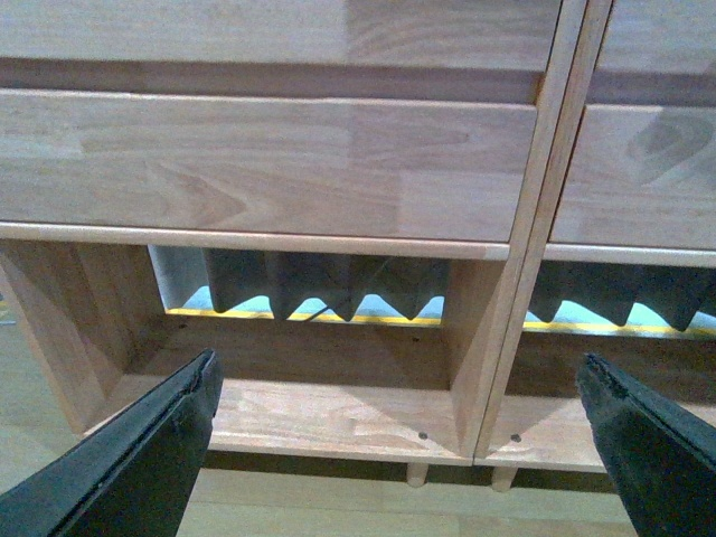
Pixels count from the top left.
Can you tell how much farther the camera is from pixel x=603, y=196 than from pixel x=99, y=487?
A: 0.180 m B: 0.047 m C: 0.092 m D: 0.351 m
D
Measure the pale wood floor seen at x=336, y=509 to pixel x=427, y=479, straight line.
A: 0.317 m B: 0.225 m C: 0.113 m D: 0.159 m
D
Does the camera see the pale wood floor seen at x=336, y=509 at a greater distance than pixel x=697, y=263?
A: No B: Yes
B
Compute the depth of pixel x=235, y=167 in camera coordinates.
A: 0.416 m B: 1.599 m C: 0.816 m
A
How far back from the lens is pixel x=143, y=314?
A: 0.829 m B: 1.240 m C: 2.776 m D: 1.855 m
A
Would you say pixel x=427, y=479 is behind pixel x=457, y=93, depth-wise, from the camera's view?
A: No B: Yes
B
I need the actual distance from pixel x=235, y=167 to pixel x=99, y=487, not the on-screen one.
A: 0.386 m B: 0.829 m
A
